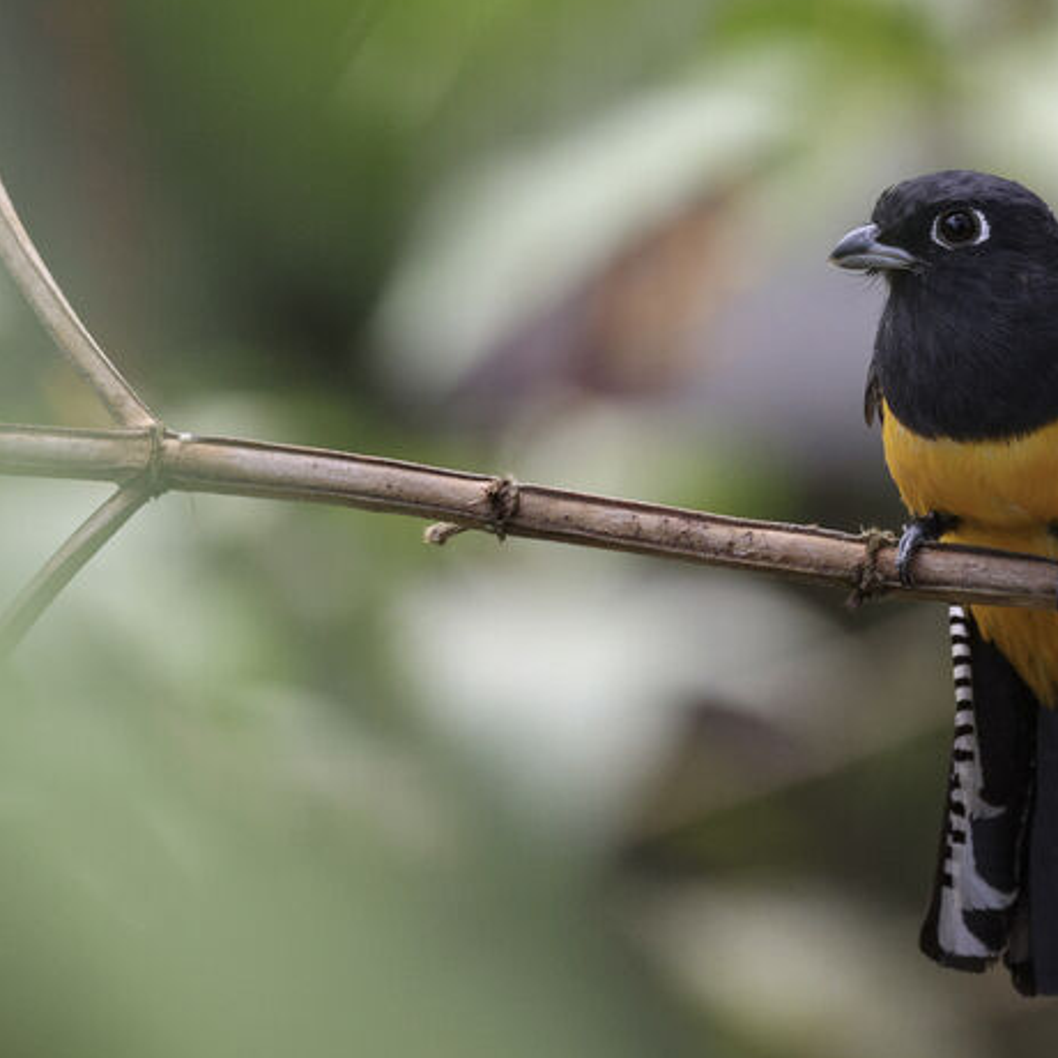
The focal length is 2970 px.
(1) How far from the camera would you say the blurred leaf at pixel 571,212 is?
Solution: 44.3 in
